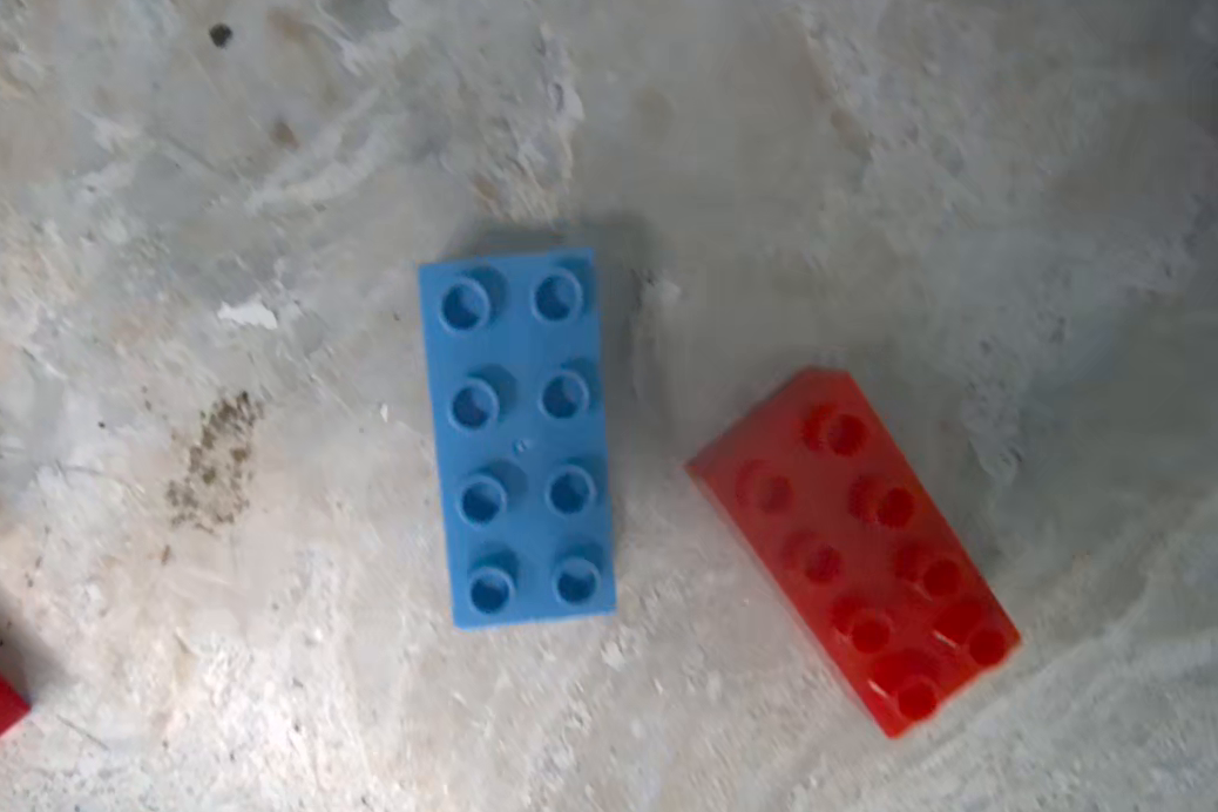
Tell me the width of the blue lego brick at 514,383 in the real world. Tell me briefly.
1.2 inches or so.
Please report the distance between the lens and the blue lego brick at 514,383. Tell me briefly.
It's about 5.6 inches away.
